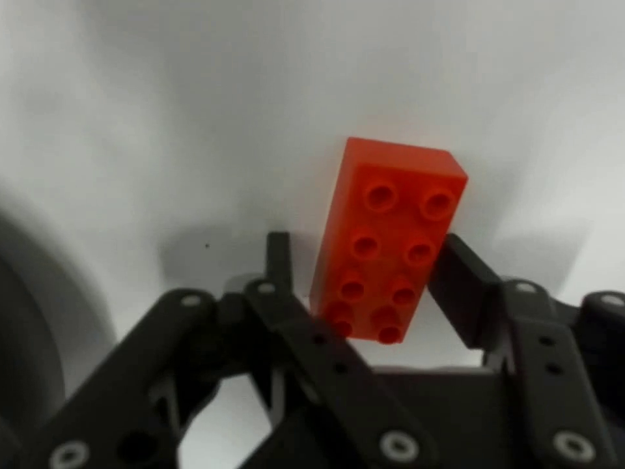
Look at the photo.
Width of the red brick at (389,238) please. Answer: 3.4 cm
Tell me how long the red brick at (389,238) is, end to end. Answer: 6.5 cm
